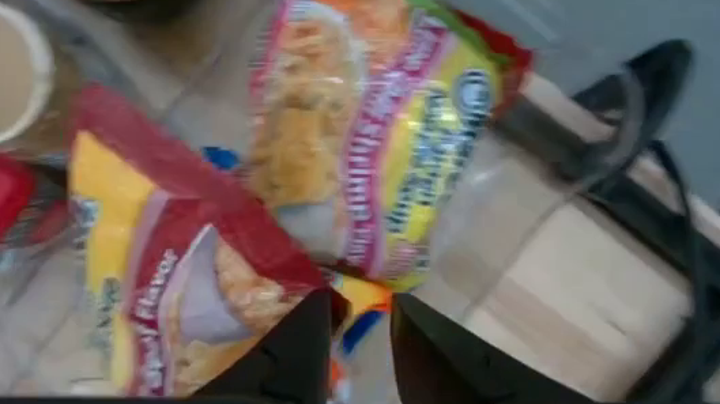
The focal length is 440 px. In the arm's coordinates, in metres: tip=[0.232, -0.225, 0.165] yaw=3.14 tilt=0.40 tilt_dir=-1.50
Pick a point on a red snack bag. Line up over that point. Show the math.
Red snack bag: pixel (202, 274)
Where the gripper would land: (356, 293)
Gap right in the picture ~ -0.049 m
Gap up in the picture ~ 0.007 m
Picture right, in the arm's axes = (cos(yaw), sin(yaw)) = (cos(3.14), sin(3.14)) = (-1.000, 0.002)
Picture up, in the arm's axes = (-sin(yaw), cos(yaw)) = (-0.002, -1.000)
Move = gap right * picture right + gap up * picture up = -0.049 * (-1.000, 0.002) + 0.007 * (-0.002, -1.000) = (0.049, -0.007) m
Goal = tip + move = (0.232, -0.225) + (0.049, -0.007) = (0.281, -0.232) m
Length of the move = sqrt(0.049**2 + (-0.007)**2) = 0.049 m
Already lined up (within 0.02 m)? 0.049 >= 0.02, so no
